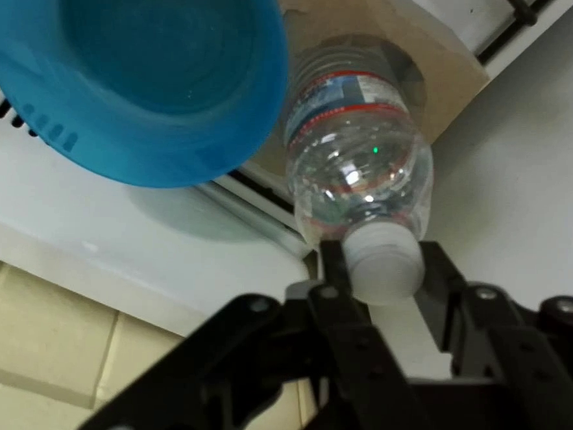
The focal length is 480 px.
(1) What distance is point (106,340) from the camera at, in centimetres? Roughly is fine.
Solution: Somewhere near 32 cm.
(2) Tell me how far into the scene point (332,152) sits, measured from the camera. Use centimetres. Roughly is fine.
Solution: 19 cm.
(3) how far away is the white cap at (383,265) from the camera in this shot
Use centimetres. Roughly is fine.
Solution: Maybe 16 cm.
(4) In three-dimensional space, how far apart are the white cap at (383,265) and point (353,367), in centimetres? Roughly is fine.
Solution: Straight line: 7 cm.
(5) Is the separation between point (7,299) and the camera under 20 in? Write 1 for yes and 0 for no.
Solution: 1
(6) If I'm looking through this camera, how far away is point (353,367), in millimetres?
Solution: Estimated at 90 mm.
